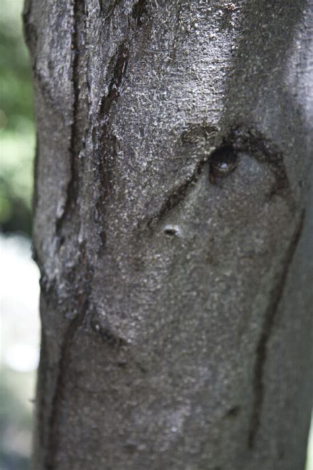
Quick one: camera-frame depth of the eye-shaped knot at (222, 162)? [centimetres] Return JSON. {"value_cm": 68.6}
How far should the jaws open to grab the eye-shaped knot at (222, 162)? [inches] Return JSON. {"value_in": 0.8}
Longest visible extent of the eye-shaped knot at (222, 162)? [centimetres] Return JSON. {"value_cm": 3.2}
